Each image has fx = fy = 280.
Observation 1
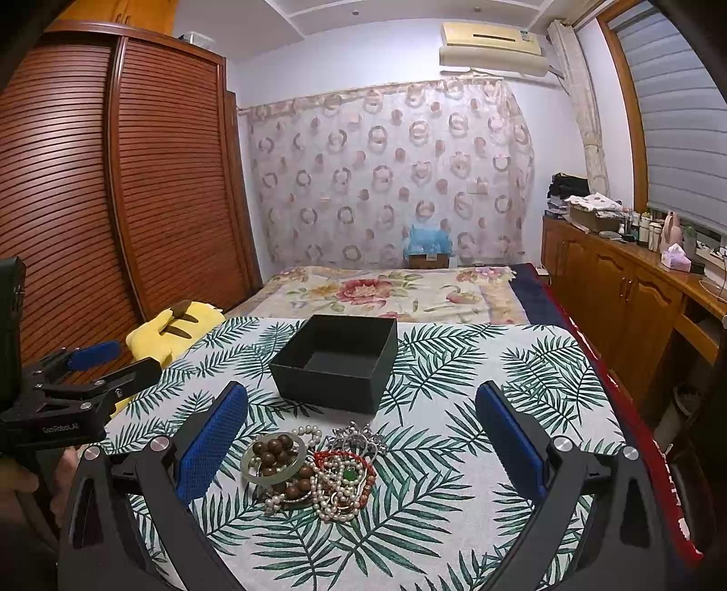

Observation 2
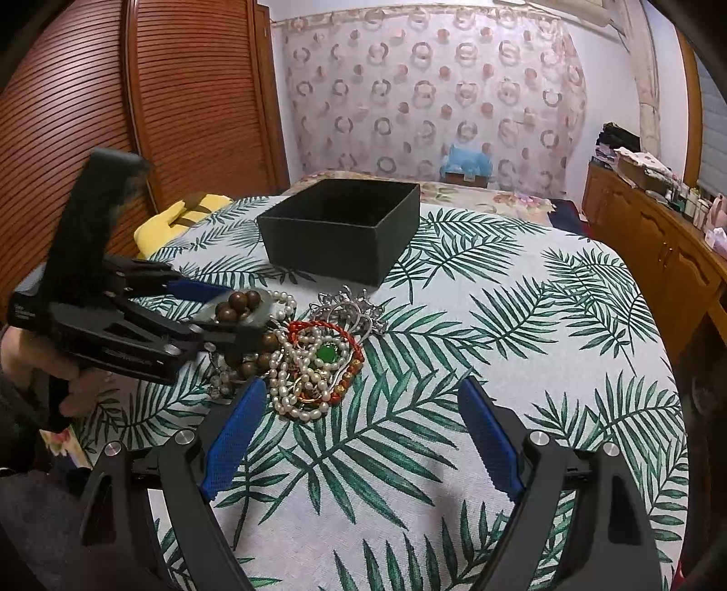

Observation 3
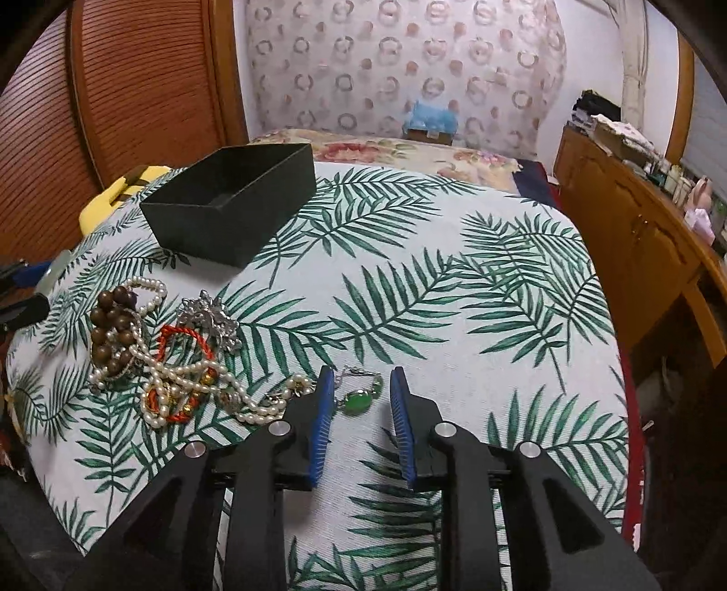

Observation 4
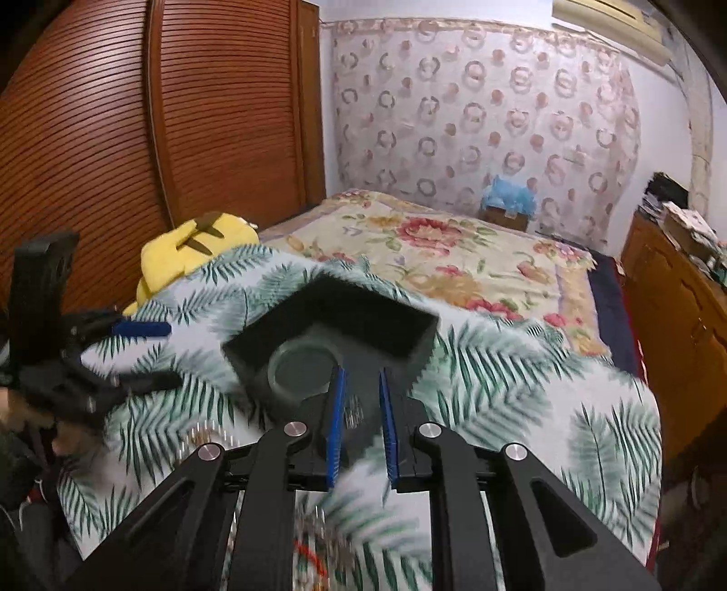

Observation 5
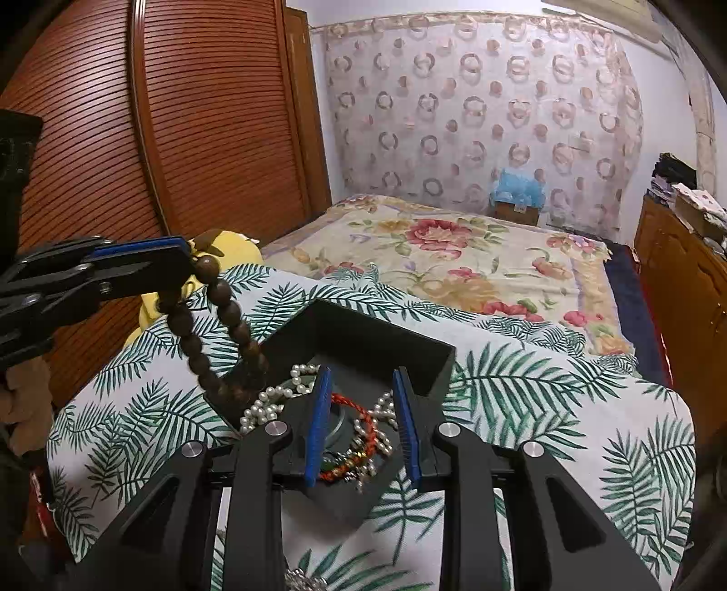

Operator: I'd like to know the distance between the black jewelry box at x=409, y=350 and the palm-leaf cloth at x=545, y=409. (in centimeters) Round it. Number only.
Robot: 13
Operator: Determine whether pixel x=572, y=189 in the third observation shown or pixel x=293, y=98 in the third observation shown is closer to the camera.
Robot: pixel x=572, y=189 in the third observation shown
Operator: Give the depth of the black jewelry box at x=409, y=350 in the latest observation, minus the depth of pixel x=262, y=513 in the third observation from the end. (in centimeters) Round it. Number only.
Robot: 15
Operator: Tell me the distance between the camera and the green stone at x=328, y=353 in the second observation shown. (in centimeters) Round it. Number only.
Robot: 18
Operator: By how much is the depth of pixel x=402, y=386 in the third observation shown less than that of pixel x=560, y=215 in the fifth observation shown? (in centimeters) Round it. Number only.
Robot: 139
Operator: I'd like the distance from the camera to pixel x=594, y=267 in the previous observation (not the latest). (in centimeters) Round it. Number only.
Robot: 91
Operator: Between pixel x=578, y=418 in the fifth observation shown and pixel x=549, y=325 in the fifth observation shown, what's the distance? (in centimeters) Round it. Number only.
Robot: 47
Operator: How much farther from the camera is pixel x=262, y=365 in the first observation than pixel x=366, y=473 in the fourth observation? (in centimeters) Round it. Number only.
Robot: 23
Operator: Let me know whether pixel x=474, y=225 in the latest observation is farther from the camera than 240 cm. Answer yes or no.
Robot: No
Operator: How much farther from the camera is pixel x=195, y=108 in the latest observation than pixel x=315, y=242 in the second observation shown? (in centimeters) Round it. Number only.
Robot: 41
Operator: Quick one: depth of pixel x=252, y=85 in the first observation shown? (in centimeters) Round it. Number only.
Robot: 178
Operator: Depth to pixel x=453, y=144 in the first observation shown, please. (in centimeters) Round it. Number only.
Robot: 179
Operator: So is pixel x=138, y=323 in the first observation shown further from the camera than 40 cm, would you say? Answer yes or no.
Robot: Yes
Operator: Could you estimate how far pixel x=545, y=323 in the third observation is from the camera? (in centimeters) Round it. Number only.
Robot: 16
